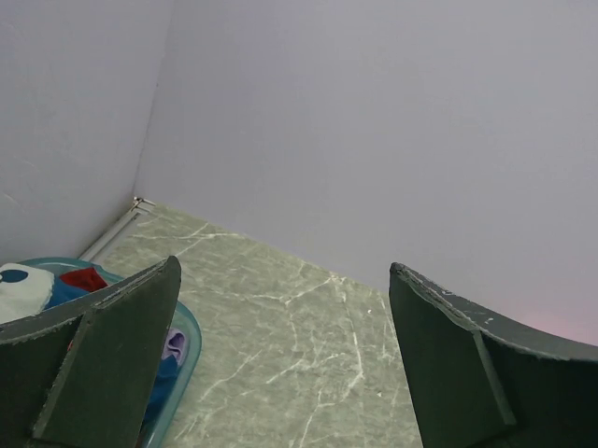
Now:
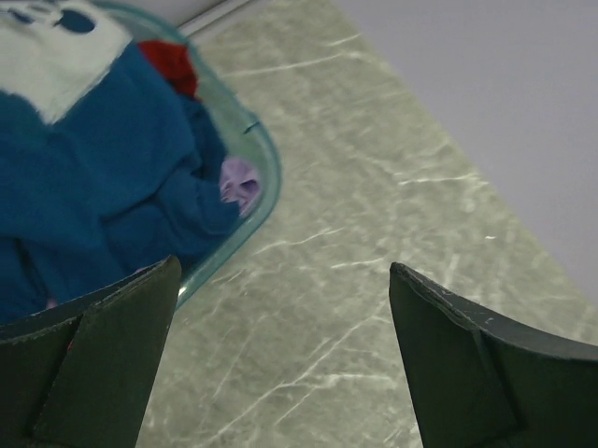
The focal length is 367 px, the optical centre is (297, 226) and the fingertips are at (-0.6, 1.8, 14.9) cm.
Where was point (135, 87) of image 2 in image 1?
[72, 299]
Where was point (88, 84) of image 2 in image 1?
[41, 305]
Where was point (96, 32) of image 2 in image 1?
[30, 276]
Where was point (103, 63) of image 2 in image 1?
[45, 291]
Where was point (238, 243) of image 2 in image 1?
[180, 393]
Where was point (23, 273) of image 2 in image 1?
out of view
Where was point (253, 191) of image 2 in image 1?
[181, 343]
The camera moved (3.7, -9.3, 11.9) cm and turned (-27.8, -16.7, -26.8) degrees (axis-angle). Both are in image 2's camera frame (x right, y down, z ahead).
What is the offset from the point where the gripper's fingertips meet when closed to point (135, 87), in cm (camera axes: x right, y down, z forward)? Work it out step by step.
Same point in image 1: (72, 299)
Lens distortion: small
Corrected for the turn = (72, 299) rotated by (27.8, 16.7, 26.8) degrees = (219, 42)
Shift in x = 219 - 135 = 84 px
Pixels from centre = 219 - 297 = -78 px
Depth = (focal length * move right - pixels from centre * move ahead) / shift = (367 * 3.7 - (-78) * 11.9) / 84 = (1357.9 - (-928.2)) / 84 = 2286.1 / 84 = 27.2 cm
Right of the camera: about -12.2 cm
Down from the camera: about -10.5 cm
From the fingertips = (right, down, depth) - fingertips = (-12.2, -10.5, 27.2) - (-0.6, 1.8, 14.9) = (-11.6, -12.3, 12.3) cm
Would closing now pinch that exact spot? no
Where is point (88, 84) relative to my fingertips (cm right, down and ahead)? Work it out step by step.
Same point in image 1: (41, 305)
Lens distortion: small
Corrected for the turn = (41, 305) rotated by (27.8, 16.7, 26.8) degrees = (194, 35)
Shift in x = 194 - 88 = 106 px
Pixels from centre = 194 - 297 = -103 px
Depth = (focal length * move right - pixels from centre * move ahead) / shift = (367 * 3.7 - (-103) * 11.9) / 106 = (1357.9 - (-1225.7)) / 106 = 2583.6 / 106 = 24.4 cm
Right of the camera: about -14.1 cm
Down from the camera: about -9.6 cm
From the fingertips = (right, down, depth) - fingertips = (-14.1, -9.6, 24.4) - (-0.6, 1.8, 14.9) = (-13.5, -11.4, 9.5) cm
Would closing now pinch that exact spot? no
